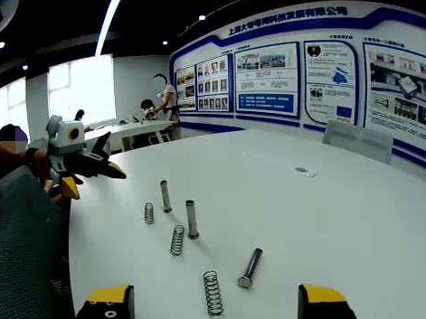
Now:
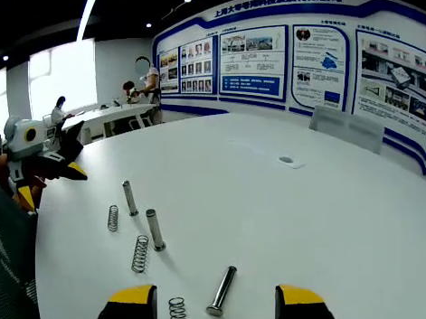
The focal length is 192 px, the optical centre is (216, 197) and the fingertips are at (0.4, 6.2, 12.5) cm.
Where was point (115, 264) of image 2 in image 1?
[152, 250]
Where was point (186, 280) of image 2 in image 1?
[218, 260]
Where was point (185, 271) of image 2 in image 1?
[217, 253]
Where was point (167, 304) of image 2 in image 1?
[202, 277]
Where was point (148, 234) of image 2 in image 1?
[185, 224]
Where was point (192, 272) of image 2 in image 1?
[223, 254]
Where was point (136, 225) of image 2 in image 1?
[170, 219]
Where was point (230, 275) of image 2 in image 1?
[257, 254]
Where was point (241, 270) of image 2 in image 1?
[265, 253]
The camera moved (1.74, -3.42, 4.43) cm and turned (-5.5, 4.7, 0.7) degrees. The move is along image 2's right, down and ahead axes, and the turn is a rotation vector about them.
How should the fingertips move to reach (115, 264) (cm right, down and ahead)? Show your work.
Same point in image 1: (152, 250)
Lens distortion: too large to triangulate
Depth by eye ≈ 20.5 cm
Right of the camera ≈ -12.7 cm
Down from the camera ≈ 8.4 cm
From the fingertips = (right, down, depth) − fingertips = (-12.7, 8.4, 20.5) − (0.4, 6.2, 12.5) = (-13.1, 2.2, 8.0) cm
Is that point where the fingertips would close? no
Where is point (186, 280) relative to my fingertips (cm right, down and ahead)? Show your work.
Same point in image 1: (218, 260)
Lens distortion: too large to triangulate
Depth by eye ≈ 19.5 cm
Right of the camera ≈ -3.3 cm
Down from the camera ≈ 9.2 cm
From the fingertips = (right, down, depth) − fingertips = (-3.3, 9.2, 19.5) − (0.4, 6.2, 12.5) = (-3.7, 3.0, 7.0) cm
Is that point where the fingertips would close? no
